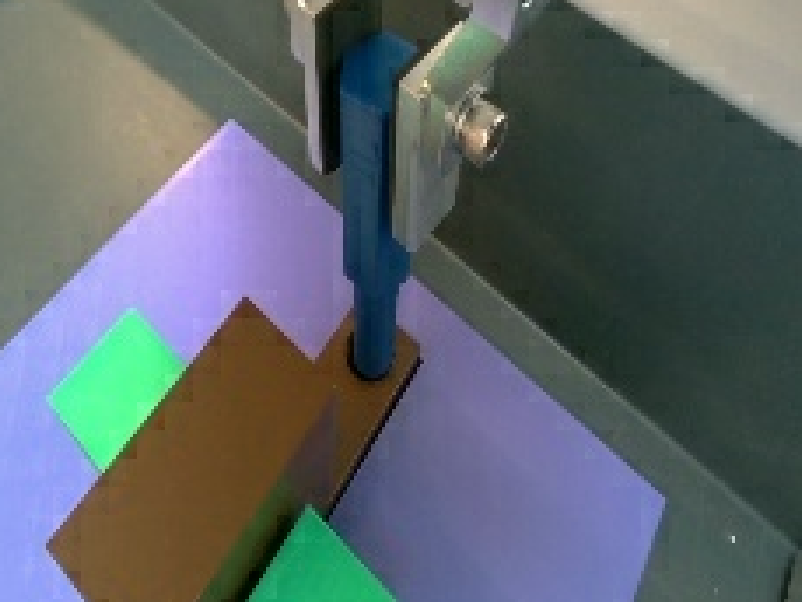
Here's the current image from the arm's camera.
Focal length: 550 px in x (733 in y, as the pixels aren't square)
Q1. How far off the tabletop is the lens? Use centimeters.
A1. roughly 25.3 cm

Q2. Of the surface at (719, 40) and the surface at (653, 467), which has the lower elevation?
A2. the surface at (653, 467)

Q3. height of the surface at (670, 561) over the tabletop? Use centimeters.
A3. roughly 0.0 cm

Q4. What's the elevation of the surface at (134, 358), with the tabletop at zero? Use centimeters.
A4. roughly 10.9 cm

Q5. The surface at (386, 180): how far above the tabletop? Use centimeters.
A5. roughly 14.7 cm

